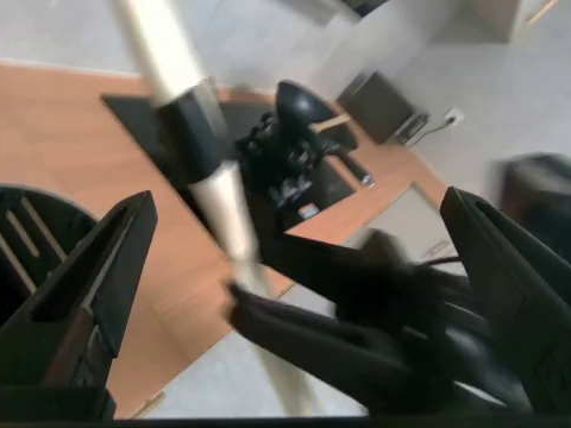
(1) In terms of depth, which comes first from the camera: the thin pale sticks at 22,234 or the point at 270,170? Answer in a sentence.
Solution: The thin pale sticks at 22,234 are nearer.
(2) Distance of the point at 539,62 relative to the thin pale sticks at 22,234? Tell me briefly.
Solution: 1.75 metres or so.
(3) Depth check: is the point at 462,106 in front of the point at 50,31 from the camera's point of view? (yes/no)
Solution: No.
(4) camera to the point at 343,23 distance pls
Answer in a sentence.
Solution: It's about 1.14 metres away.
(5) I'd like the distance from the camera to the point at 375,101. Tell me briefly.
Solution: Roughly 1.52 metres from the viewpoint.
